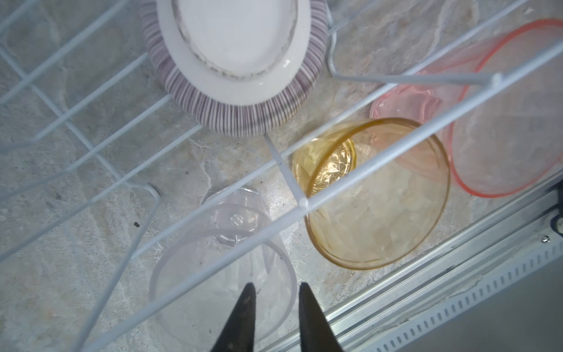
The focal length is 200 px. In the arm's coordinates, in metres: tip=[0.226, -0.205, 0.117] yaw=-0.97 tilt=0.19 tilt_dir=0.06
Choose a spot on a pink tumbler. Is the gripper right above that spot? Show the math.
Pink tumbler: at (502, 122)
Going straight down, the gripper lands at: (263, 201)
Offset right in the picture ~ 0.250 m
Offset up in the picture ~ 0.070 m
Picture right, in the arm's axes = (cos(yaw), sin(yaw)) = (cos(-0.97), sin(-0.97)) = (0.565, -0.825)
Picture up, in the arm's axes = (-sin(yaw), cos(yaw)) = (0.825, 0.565)
Move = offset right * picture right + offset up * picture up = 0.250 * (0.565, -0.825) + 0.070 * (0.825, 0.565) = (0.199, -0.167) m
Goal = tip + move = (0.226, -0.205) + (0.199, -0.167) = (0.425, -0.372) m
Distance to move = sqrt(0.199**2 + (-0.167)**2) = 0.260 m
Lined up (within 0.02 m)? 0.260 >= 0.02, so no
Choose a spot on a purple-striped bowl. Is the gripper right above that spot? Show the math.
Purple-striped bowl: at (238, 60)
Going straight down, the gripper lands at: (263, 201)
Offset right in the picture ~ -0.015 m
Offset up in the picture ~ 0.097 m
Picture right, in the arm's axes = (cos(yaw), sin(yaw)) = (cos(-0.97), sin(-0.97)) = (0.565, -0.825)
Picture up, in the arm's axes = (-sin(yaw), cos(yaw)) = (0.825, 0.565)
Move = offset right * picture right + offset up * picture up = -0.015 * (0.565, -0.825) + 0.097 * (0.825, 0.565) = (0.072, 0.067) m
Goal = tip + move = (0.226, -0.205) + (0.072, 0.067) = (0.298, -0.138) m
Distance to move = sqrt(0.072**2 + 0.067**2) = 0.098 m
Lined up (within 0.02 m)? 0.098 >= 0.02, so no
